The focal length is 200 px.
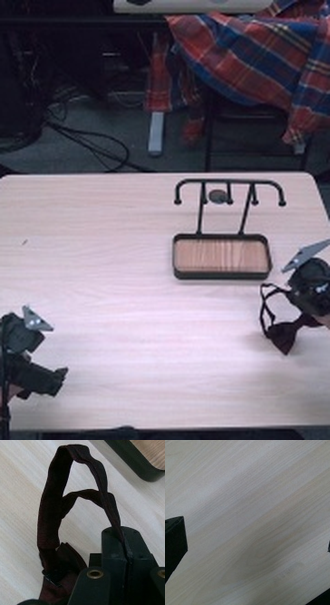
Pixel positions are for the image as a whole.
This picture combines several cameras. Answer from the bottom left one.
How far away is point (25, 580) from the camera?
184mm

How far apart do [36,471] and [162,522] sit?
141 millimetres

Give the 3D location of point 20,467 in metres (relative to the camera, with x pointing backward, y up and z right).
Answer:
(-0.203, 0.054, -0.060)

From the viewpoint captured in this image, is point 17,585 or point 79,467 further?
point 79,467

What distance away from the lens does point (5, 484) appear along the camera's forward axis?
0.651 feet

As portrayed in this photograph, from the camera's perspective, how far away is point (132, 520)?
0.203 metres

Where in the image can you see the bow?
(61, 560)

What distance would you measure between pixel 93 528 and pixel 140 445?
10.4 cm

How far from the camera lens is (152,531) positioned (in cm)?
20.3

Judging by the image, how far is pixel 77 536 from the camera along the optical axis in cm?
19.5

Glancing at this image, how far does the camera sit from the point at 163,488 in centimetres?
21.2

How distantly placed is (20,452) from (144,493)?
0.134m

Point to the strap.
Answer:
(53, 499)

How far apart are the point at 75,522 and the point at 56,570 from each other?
0.050 metres

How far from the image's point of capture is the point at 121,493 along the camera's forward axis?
0.207 m

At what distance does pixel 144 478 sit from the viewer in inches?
8.15

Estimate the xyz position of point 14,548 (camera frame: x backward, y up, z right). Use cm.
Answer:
(-18.8, -2.4, -6.2)
